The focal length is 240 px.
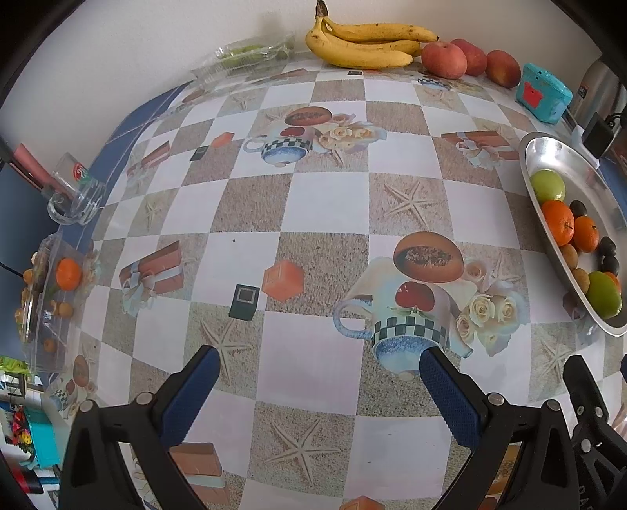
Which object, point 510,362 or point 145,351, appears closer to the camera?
point 510,362

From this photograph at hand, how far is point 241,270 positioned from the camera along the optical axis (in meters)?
0.177

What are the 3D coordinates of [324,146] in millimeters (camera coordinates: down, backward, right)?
(-125, -209, 7)

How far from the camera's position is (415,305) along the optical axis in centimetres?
14.8

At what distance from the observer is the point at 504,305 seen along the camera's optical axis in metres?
0.137

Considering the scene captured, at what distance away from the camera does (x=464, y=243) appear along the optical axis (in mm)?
158

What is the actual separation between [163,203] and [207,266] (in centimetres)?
12.0

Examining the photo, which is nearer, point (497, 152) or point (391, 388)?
point (391, 388)

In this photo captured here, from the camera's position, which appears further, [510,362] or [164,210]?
[164,210]

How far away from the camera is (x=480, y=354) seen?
13.0 centimetres

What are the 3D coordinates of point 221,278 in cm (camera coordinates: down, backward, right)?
(0.2, -17.7, -7.4)

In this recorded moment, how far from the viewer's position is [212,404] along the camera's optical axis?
14.6 cm

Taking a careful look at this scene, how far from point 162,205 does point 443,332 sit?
0.293 m

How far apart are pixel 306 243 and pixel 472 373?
151 mm

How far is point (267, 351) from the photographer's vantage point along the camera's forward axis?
153 mm

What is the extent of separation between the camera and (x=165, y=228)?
0.208m

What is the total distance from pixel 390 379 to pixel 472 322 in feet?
0.225

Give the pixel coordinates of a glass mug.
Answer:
(77,196)
